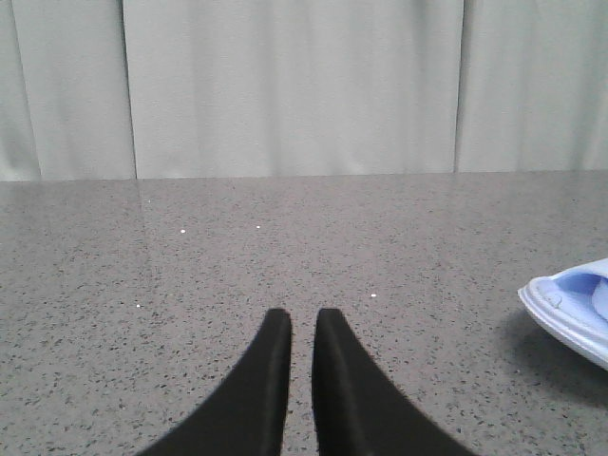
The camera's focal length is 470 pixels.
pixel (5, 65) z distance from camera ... 56.4 cm
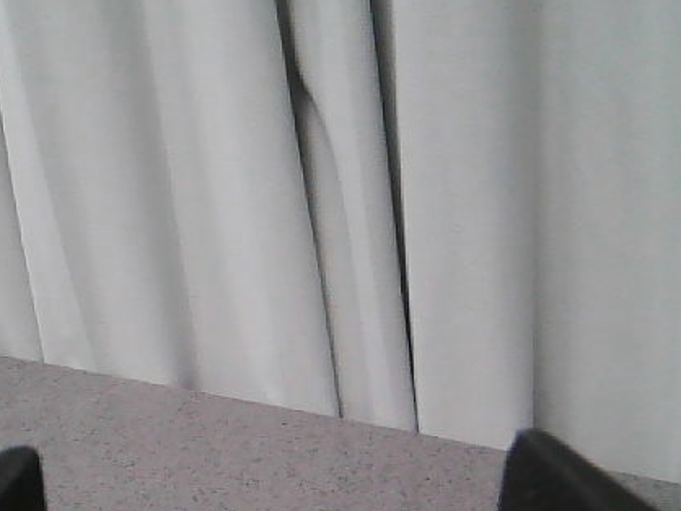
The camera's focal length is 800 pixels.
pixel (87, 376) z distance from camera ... 83.6 cm
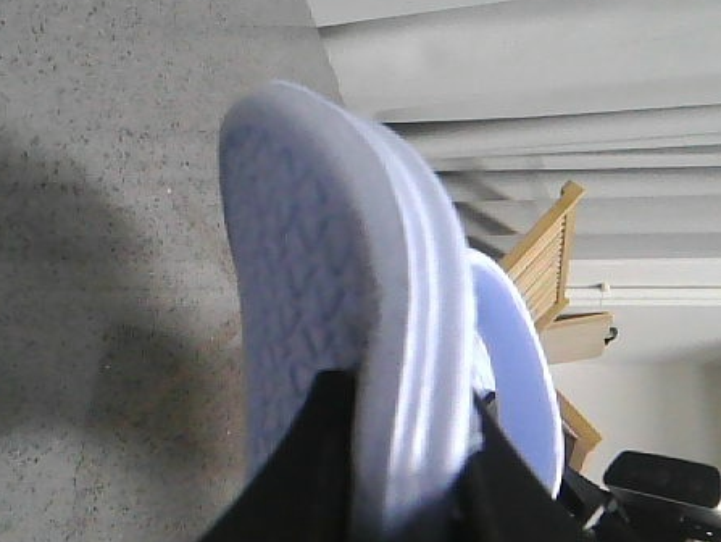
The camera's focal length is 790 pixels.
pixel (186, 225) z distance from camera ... 48.0 cm
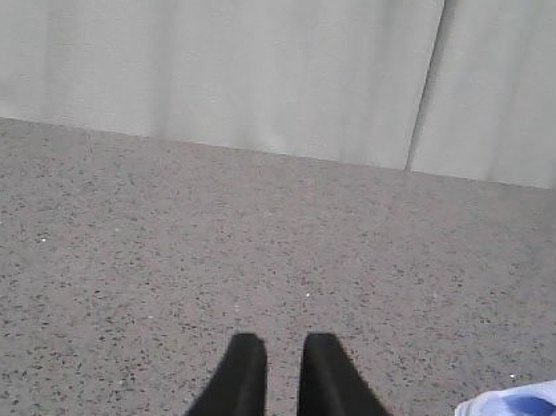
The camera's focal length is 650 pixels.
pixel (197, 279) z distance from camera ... 41.0 cm
